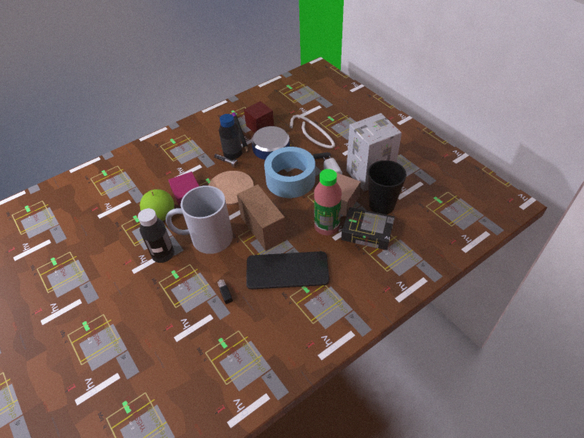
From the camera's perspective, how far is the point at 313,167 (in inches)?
38.12

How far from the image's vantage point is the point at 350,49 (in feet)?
4.40

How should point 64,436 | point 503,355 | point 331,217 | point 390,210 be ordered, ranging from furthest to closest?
1. point 503,355
2. point 390,210
3. point 331,217
4. point 64,436

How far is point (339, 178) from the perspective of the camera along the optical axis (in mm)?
950

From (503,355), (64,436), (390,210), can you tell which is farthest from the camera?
(503,355)

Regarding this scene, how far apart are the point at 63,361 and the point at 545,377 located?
137.8 cm

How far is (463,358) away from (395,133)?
93.3 centimetres

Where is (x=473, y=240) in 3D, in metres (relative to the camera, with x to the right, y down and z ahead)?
(0.343, 0.041, 0.892)

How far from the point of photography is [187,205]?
2.848 feet

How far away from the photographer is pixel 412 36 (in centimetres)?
112.8

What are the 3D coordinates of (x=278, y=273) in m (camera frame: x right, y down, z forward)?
(-0.024, 0.098, 0.852)

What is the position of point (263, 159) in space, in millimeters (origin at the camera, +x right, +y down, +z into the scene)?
(-63, -133, 1053)

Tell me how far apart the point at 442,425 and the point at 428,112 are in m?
0.90

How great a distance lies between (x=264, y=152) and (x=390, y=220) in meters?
0.32

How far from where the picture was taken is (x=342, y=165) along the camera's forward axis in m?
1.04

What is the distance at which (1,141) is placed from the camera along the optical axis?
2.31 m

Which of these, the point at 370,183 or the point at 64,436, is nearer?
the point at 64,436

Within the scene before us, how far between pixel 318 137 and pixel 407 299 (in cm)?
45.7

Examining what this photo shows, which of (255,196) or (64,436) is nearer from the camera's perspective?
(64,436)

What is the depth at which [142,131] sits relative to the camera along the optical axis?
7.625 feet

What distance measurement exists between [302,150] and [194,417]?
55.9cm

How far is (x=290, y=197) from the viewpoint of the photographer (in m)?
0.98
